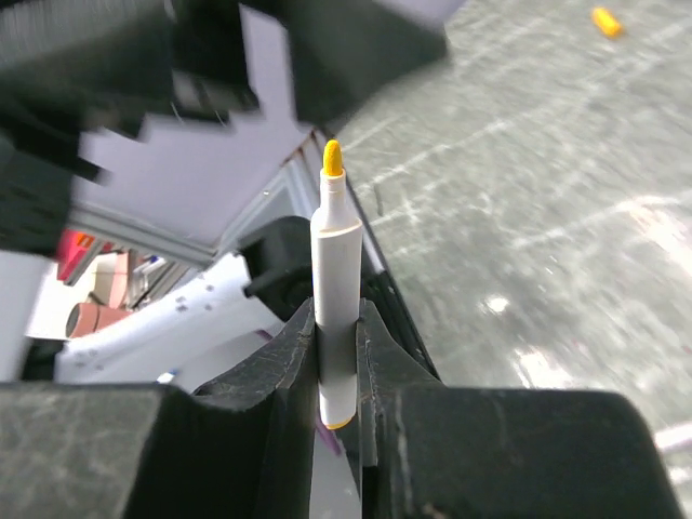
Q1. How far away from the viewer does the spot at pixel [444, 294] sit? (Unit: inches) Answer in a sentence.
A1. The spot at pixel [444, 294] appears at a camera distance of 16.1 inches.

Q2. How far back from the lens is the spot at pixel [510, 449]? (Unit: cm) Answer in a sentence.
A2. The spot at pixel [510, 449] has a depth from the camera of 3.1 centimetres.

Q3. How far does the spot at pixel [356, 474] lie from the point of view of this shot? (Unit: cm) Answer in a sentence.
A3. From where the picture was taken, the spot at pixel [356, 474] is about 40.3 centimetres away.

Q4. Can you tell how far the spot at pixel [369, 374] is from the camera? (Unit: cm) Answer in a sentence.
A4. Looking through the camera, the spot at pixel [369, 374] is about 8.3 centimetres away.

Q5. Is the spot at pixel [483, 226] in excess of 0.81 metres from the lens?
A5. nope

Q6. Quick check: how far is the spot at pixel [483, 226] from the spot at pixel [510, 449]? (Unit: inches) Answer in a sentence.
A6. The actual distance between the spot at pixel [483, 226] and the spot at pixel [510, 449] is close to 15.4 inches.

